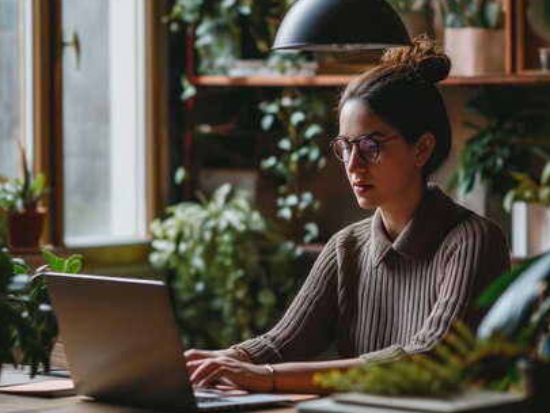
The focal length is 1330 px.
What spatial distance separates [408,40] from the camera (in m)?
3.13

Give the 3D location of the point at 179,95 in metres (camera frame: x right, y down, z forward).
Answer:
(-0.38, -0.44, 5.28)

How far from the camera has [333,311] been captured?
3.09 meters

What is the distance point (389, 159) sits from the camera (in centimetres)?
294

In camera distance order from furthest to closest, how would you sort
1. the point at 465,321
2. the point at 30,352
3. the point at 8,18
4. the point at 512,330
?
1. the point at 8,18
2. the point at 465,321
3. the point at 30,352
4. the point at 512,330

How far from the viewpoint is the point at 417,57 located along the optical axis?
119 inches

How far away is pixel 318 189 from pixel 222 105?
524mm

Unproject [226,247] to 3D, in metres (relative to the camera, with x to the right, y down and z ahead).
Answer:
(-0.18, 0.15, 4.82)

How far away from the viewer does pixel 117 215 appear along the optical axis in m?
5.10

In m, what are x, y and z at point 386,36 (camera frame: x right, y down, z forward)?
(0.26, -0.40, 3.09)

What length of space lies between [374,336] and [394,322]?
0.07 m

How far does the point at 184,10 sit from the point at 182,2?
0.03 metres

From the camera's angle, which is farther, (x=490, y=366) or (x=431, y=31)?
(x=431, y=31)

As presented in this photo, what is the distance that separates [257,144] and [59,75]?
1.00 meters

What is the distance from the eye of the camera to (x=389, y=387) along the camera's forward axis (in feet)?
6.08

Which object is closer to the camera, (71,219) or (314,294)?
(314,294)

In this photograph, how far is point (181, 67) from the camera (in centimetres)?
526

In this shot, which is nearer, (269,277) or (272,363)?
(272,363)

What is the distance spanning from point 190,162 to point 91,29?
2.23 feet

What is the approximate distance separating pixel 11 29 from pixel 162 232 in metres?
0.96

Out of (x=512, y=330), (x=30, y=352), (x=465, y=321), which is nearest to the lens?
(x=512, y=330)

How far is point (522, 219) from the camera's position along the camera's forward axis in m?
4.40

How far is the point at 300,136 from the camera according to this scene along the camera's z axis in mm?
5042
